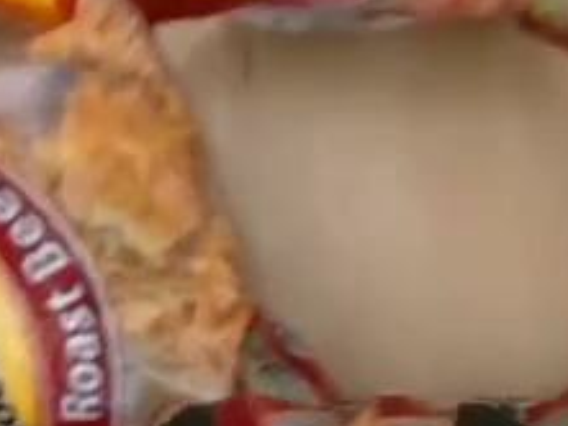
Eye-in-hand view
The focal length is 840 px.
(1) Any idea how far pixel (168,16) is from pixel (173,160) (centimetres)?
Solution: 3.9 centimetres
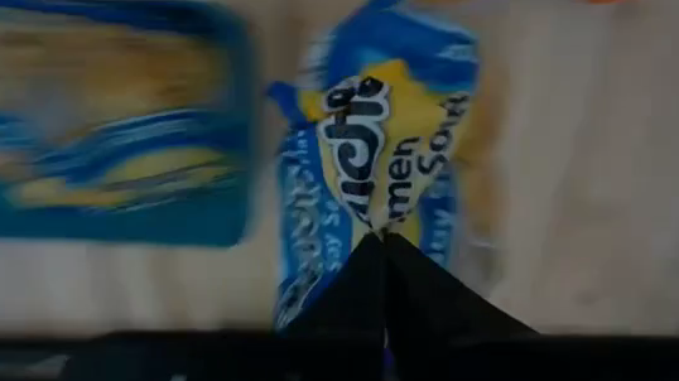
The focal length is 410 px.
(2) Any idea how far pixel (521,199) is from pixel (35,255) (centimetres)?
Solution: 34.0 centimetres
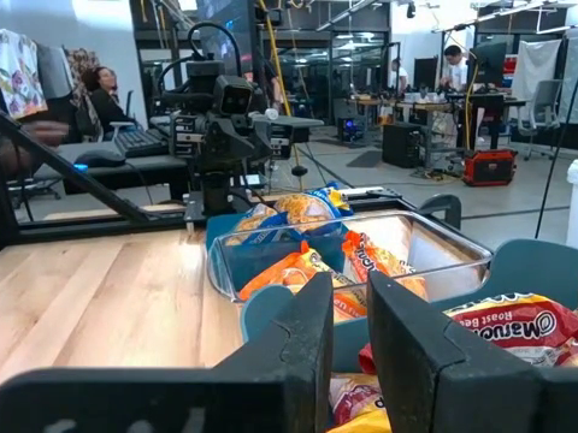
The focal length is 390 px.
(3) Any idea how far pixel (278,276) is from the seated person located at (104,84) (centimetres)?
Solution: 437.1 centimetres
